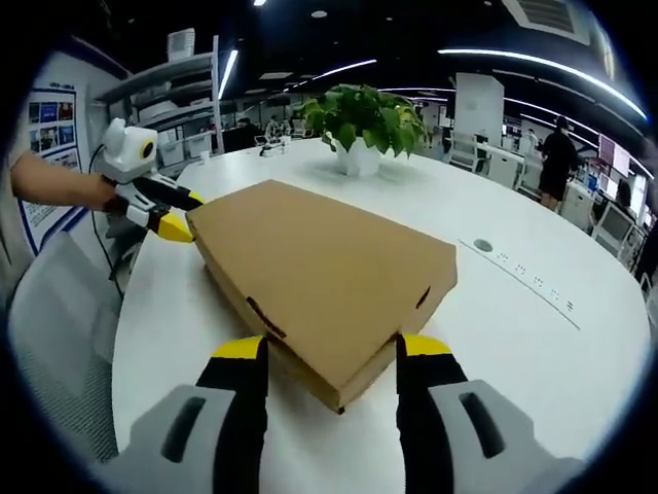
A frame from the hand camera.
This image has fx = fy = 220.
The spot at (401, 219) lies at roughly 40.6 centimetres from the camera.
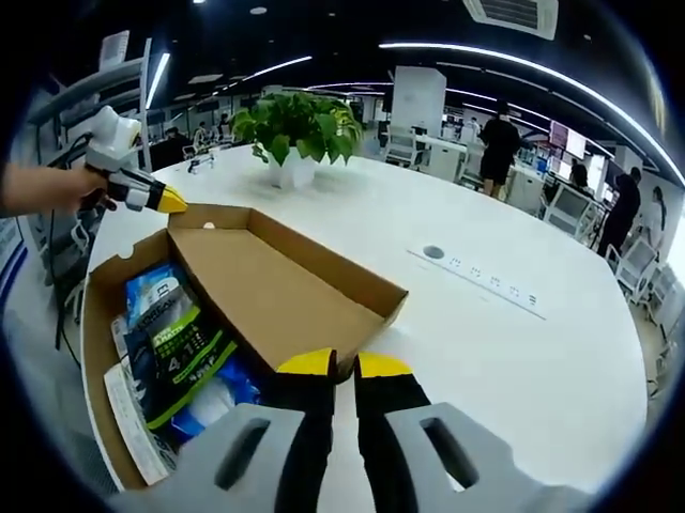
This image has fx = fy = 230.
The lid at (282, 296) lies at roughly 21.0 centimetres from the camera.
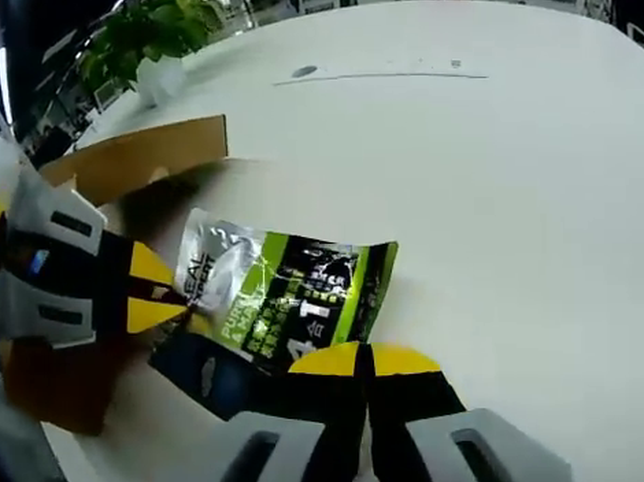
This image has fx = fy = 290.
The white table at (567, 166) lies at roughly 14.6 centimetres from the camera.
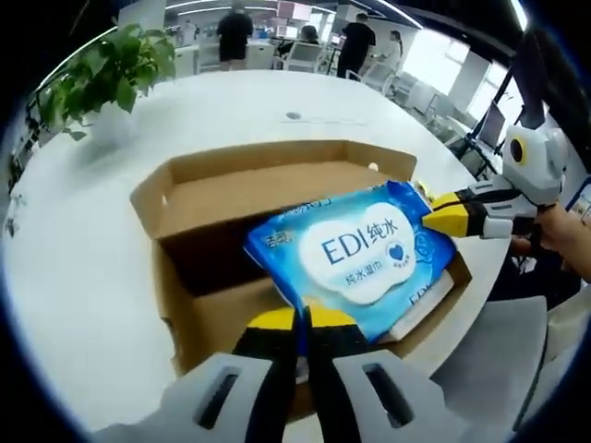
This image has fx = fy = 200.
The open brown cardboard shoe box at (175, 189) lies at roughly 21.5 centimetres from the camera.
